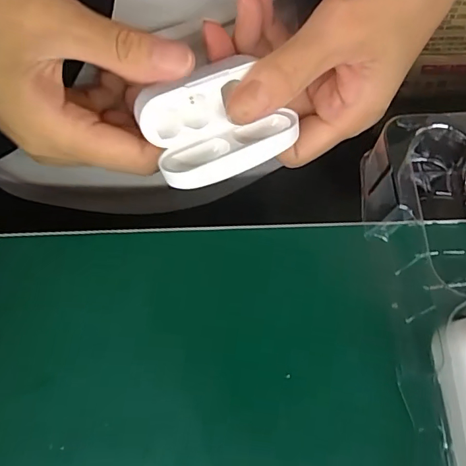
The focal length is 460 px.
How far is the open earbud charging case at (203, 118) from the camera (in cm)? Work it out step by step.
Opposite edges: (158, 165), (297, 115)
Physical span ≈ 6.5 cm
Span in the image = √((297 − 158)² + (165 − 115)²) = 148 px
Depth = focal length × physical span / span in the image = 460 × 6.5 / 148 = 20.2 cm
